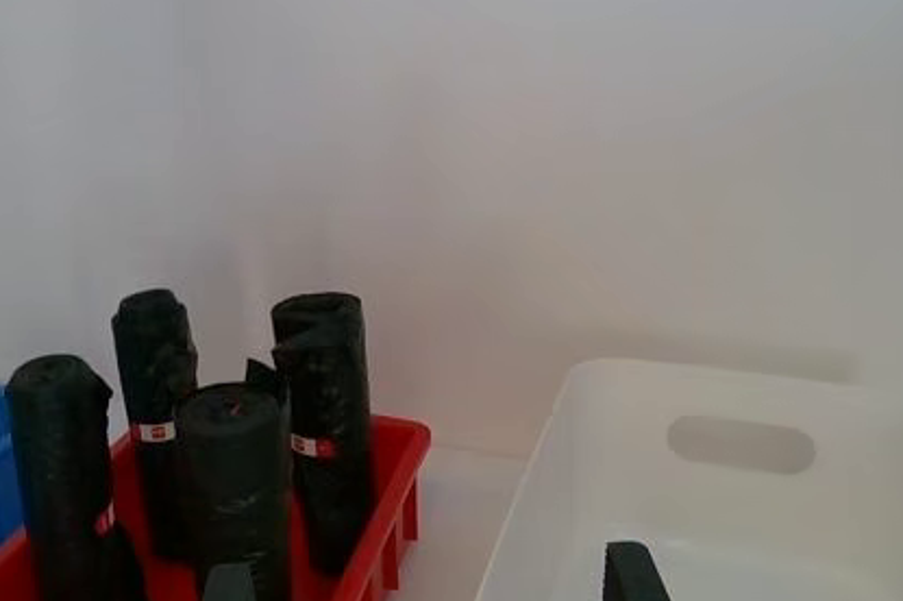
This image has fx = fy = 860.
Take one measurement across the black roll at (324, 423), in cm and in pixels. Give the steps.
Actual size: about 16.0 cm
Opposite edges: (316, 294), (335, 574)
Apparent size = sqrt((335 - 316)^2 + (574 - 294)^2) = 281 px
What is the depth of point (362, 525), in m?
0.47
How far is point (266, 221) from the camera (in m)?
0.61
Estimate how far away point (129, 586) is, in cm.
42.8
